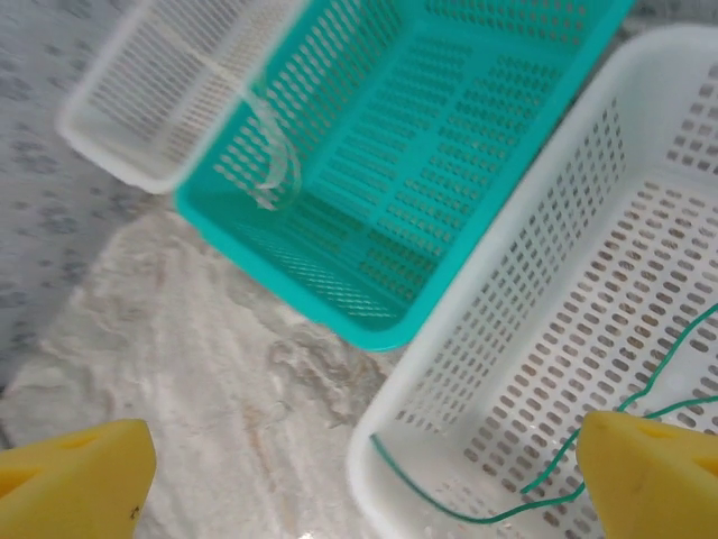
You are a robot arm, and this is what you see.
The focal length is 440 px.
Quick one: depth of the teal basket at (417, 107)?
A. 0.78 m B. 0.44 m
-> B. 0.44 m
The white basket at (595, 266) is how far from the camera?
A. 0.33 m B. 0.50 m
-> A. 0.33 m
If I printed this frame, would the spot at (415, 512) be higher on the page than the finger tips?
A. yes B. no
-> B. no
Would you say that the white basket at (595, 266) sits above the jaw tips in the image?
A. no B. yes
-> B. yes
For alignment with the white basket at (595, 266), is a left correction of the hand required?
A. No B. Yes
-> A. No
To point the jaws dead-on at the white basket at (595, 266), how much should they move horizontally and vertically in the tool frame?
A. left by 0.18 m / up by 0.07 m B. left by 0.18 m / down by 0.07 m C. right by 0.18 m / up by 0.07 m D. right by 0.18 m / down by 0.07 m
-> D. right by 0.18 m / down by 0.07 m
